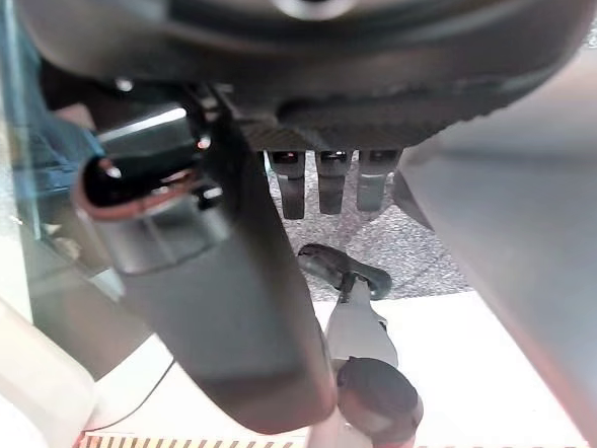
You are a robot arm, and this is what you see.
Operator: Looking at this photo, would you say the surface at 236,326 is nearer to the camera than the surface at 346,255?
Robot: Yes.
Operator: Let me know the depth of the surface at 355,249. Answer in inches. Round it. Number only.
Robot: 25
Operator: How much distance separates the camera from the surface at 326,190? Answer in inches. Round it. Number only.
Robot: 6
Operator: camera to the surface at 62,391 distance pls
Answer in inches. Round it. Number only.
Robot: 13
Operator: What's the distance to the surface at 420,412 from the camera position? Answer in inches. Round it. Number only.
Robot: 12
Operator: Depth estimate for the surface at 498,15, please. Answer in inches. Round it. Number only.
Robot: 2
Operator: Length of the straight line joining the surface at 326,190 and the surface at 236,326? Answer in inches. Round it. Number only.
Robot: 4
